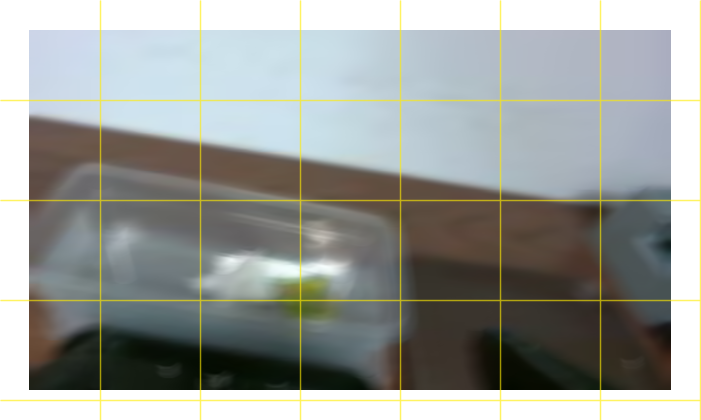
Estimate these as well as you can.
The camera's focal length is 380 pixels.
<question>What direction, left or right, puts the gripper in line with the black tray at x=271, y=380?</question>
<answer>Left</answer>
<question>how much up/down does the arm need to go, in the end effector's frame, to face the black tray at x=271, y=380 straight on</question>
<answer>Down 22.0 cm</answer>
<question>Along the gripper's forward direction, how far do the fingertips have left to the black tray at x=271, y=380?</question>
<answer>17.6 cm</answer>
